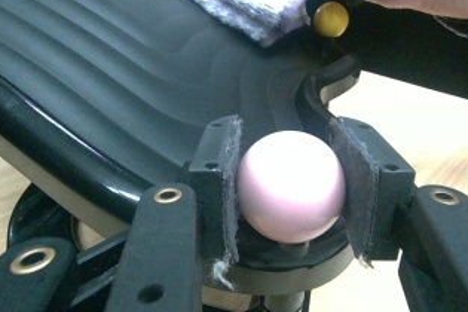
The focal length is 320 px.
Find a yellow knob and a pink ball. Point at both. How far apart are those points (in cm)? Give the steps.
Yellow knob: pixel (330, 17), depth ≈ 28.2 cm
Pink ball: pixel (290, 176), depth ≈ 8.9 cm
Gap across the image ≈ 12.7 cm
Depth gap = 28.2 - 8.9 = 19.3 cm
Straight-line distance = √(gap across the image² + depth gap²) = √(12.7² + 19.3²) = 23.1 cm
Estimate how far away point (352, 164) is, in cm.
8.9
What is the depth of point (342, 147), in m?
0.10
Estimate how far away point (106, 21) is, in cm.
18.6
